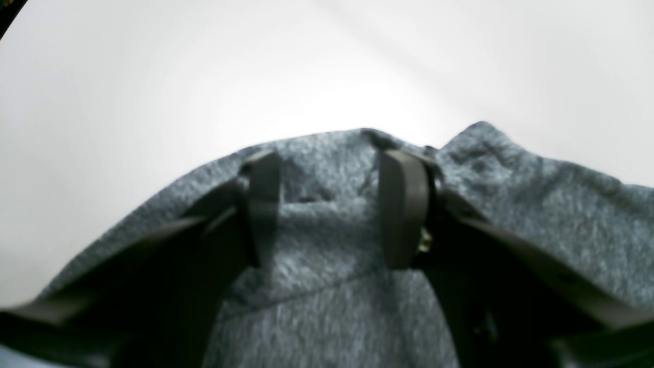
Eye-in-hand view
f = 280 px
Input: Let me check the distance from the surface at [481, 23] to the surface at [14, 110]. No need to be exact. Spell it out.
Output: thirty centimetres
Input: distance from camera to the surface at [373, 85]? No need to be exact. Spell it out.
Output: sixteen centimetres
Input: Would the surface at [78, 187] be more than 20 centimetres from the camera in this shot?
Output: no
